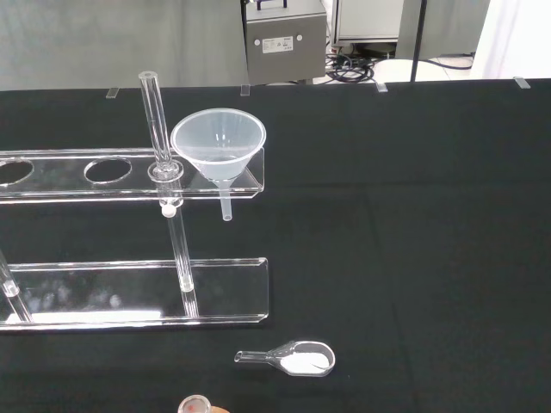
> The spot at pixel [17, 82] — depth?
I'd say 1695 millimetres.
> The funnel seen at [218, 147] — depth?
I'd say 531 millimetres.
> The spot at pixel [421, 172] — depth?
I'd say 839 millimetres.
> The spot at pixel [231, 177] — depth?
I'd say 509 millimetres.
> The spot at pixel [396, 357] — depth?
I'd say 578 millimetres.
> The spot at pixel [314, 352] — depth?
I'd say 575 millimetres.
